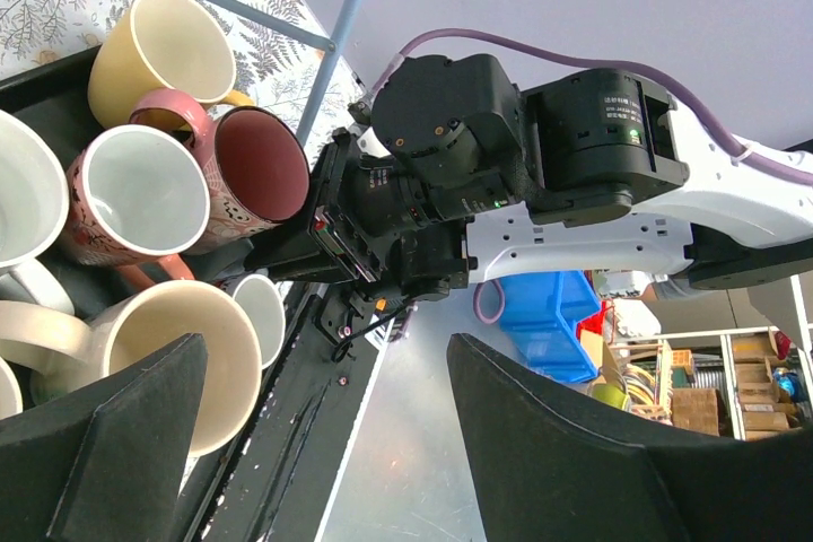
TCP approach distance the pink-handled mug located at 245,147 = 21.5 centimeters
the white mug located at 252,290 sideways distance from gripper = left: 6.2 centimeters
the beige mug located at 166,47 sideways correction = left: 12.3 centimeters
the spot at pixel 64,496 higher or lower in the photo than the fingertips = lower
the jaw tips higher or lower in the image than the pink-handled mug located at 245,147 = lower
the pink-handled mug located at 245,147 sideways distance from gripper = left: 6.4 centimeters
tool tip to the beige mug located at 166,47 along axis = 27.3 centimeters
